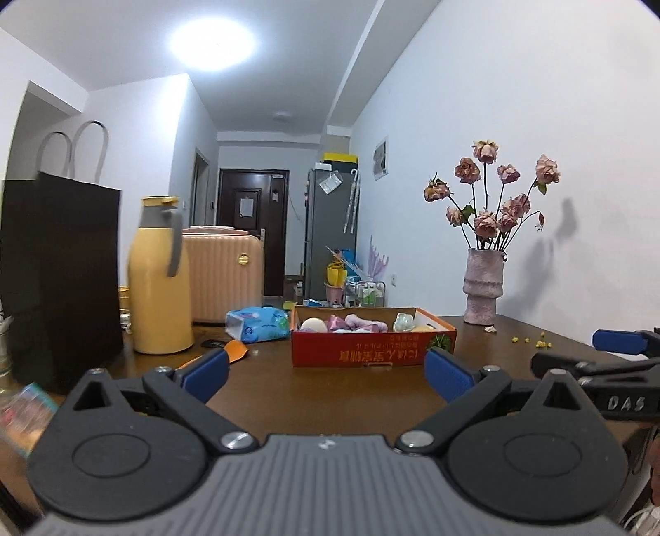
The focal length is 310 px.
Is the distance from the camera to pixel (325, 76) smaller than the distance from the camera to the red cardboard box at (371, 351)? No
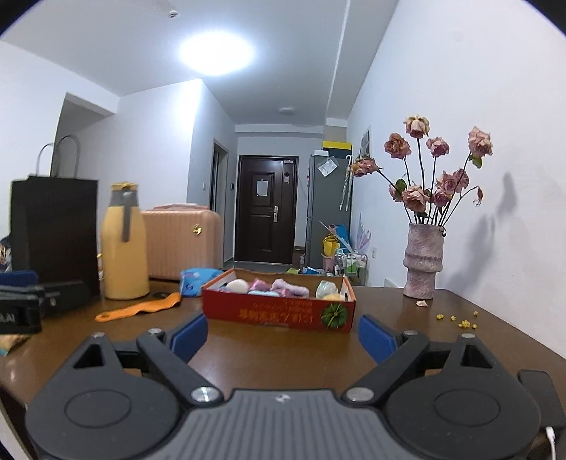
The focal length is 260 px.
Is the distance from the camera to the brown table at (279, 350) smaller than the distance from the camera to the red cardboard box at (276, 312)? Yes
